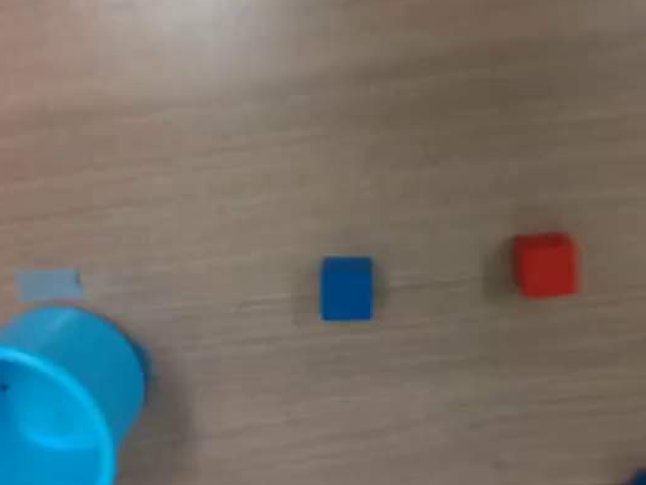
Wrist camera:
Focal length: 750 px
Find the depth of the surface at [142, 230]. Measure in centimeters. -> Depth: 39.0 cm.
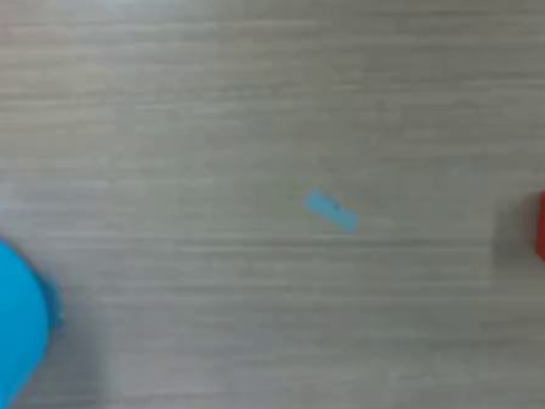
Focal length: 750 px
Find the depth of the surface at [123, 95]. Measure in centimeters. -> Depth: 29.3 cm.
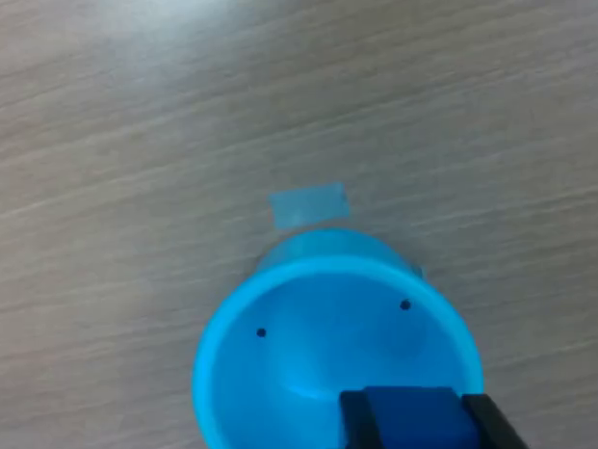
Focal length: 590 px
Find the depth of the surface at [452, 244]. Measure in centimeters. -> Depth: 26.5 cm.
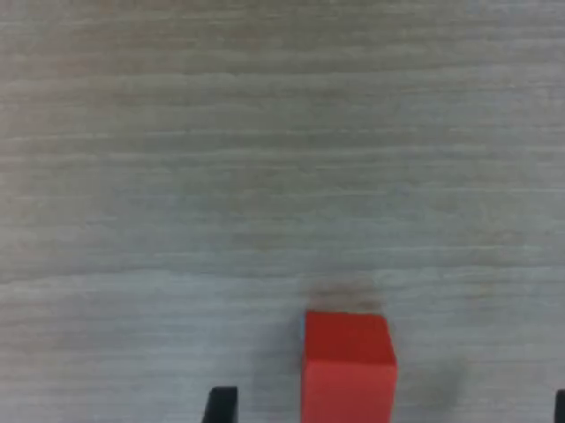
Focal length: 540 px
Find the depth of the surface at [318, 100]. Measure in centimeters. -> Depth: 14.8 cm.
